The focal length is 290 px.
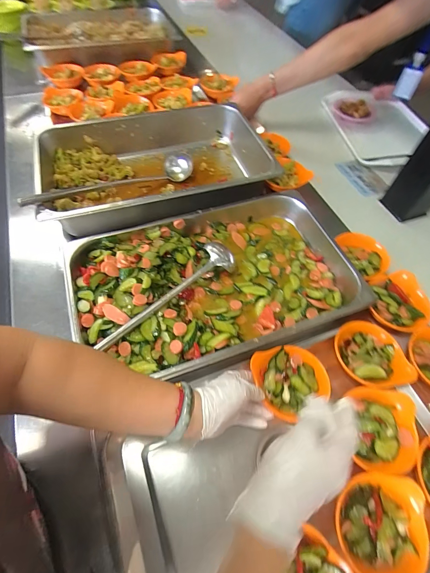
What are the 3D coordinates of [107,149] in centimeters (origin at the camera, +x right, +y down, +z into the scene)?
(-29.2, -36.9, 78.5)

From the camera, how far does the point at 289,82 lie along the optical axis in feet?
2.533

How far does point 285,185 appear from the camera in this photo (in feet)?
2.328

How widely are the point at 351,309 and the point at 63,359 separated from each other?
45.0 cm

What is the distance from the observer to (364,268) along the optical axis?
23.30 inches

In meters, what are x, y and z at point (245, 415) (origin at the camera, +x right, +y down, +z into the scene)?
(0.046, 0.195, 0.441)

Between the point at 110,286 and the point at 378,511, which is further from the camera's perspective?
the point at 110,286

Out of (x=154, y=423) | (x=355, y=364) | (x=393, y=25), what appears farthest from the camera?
(x=393, y=25)

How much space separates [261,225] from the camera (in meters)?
0.679

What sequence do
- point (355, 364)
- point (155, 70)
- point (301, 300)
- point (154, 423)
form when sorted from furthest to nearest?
point (155, 70)
point (301, 300)
point (355, 364)
point (154, 423)

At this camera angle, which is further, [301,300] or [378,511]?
[301,300]

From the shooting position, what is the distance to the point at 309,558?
0.348 meters

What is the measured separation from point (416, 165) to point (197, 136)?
0.545 meters

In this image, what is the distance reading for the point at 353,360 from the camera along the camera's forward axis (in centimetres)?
48.6

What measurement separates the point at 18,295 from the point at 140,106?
66.3 centimetres

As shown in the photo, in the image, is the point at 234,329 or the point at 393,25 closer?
the point at 234,329

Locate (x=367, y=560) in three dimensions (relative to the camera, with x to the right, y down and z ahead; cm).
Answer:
(19.1, 34.2, 36.2)

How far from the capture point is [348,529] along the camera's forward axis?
0.375 meters

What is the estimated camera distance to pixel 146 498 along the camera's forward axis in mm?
569

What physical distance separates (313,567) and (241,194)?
0.615 meters

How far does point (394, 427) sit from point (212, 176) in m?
0.680

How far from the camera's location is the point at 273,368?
49.2 centimetres

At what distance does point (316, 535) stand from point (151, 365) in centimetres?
30.8
